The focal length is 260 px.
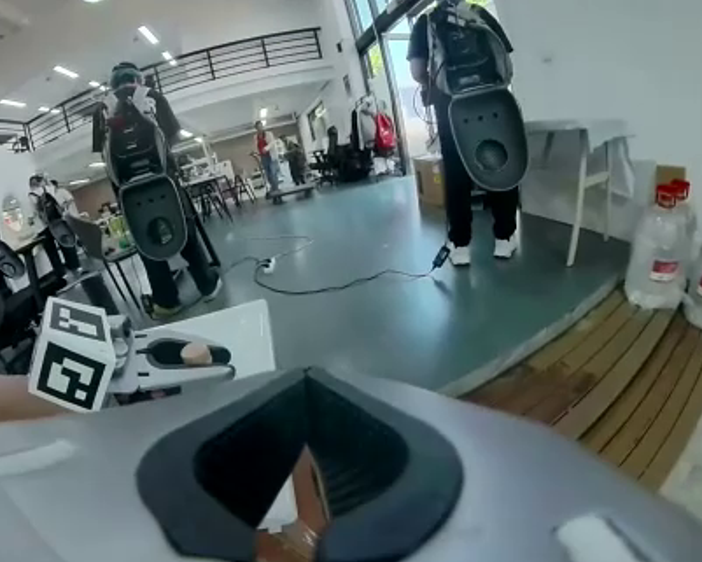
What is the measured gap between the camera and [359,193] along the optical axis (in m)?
3.662

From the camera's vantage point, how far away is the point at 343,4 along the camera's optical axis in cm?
337.1

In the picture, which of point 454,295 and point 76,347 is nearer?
point 76,347

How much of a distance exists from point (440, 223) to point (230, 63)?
207.96 inches

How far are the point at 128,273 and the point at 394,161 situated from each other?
167.65 inches

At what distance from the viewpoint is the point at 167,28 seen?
10.230 ft

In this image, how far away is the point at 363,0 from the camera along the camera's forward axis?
10.209 ft

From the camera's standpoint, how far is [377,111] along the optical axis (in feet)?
12.204

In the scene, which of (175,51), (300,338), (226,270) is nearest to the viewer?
(300,338)

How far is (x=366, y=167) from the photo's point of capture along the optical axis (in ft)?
14.901

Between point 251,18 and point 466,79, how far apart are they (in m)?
5.738

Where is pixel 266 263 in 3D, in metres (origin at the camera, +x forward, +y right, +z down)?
(1.962, -0.643, -0.126)

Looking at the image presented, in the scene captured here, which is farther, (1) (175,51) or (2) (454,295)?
(1) (175,51)

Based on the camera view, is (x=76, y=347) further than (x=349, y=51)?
No

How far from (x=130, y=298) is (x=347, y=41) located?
535.4 centimetres

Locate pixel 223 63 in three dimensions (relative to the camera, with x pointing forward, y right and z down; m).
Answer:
(3.851, -2.500, -4.377)

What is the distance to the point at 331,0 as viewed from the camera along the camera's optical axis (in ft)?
10.766

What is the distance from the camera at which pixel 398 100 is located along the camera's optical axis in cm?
369.9

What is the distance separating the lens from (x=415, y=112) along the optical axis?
11.410ft

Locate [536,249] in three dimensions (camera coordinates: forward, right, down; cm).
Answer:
(150.7, 115.4, -15.9)

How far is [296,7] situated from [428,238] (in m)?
5.832

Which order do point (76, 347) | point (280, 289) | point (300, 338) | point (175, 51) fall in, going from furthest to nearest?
point (175, 51) > point (280, 289) > point (300, 338) > point (76, 347)

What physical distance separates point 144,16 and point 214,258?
614.0cm
